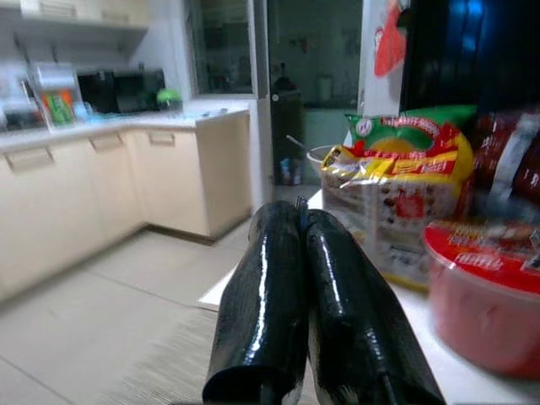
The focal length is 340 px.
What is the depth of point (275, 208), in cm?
8.9
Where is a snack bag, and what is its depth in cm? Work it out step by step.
Location: (385, 194)
Endpoints: (328, 154), (449, 217)
Apparent span = √((449 - 328)² + (217 - 154)²) = 136 px
Real span ≈ 14.4 cm
Distance from the camera = focal length × real span / apparent span = 340 × 14.4 / 136 = 36.0 cm
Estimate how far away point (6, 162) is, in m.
1.457
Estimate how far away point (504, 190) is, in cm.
32.8
